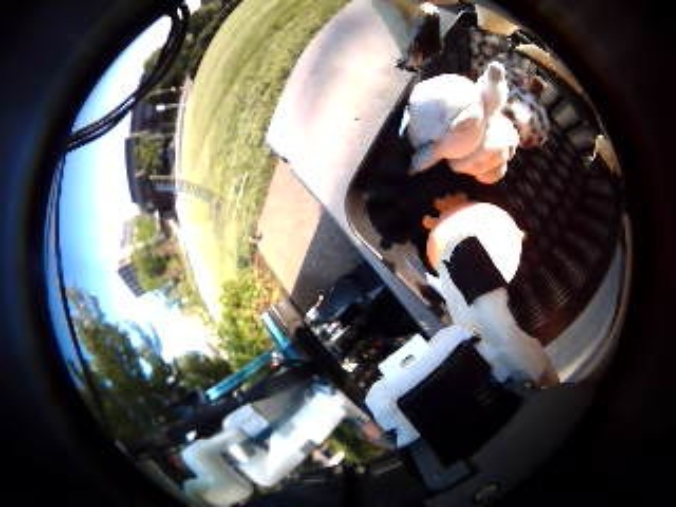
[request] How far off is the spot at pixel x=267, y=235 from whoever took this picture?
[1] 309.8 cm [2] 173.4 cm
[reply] 2
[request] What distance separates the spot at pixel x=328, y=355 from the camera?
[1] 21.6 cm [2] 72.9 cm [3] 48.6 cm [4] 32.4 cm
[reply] 4
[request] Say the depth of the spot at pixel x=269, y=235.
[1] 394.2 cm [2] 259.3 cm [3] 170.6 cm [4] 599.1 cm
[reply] 3
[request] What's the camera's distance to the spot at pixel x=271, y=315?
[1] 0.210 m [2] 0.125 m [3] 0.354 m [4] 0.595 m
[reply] 3
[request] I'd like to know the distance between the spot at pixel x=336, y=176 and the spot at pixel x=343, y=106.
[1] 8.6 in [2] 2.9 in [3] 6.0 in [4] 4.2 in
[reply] 3
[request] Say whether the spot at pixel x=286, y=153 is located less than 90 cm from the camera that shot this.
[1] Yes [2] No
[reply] 1
